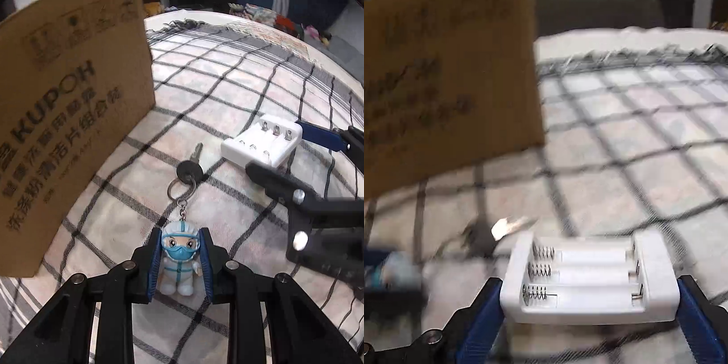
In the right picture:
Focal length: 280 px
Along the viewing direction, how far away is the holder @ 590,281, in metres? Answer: The holder @ 590,281 sits about 0.116 metres away.
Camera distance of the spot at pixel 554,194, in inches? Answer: Approximately 7.1 inches.
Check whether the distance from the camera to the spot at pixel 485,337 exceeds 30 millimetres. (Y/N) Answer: Y
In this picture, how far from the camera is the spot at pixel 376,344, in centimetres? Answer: I'd estimate 11.6 centimetres.
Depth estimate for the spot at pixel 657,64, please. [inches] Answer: Its depth is about 13.8 inches.
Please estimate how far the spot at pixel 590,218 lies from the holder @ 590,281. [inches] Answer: Best guess: 2.0 inches.
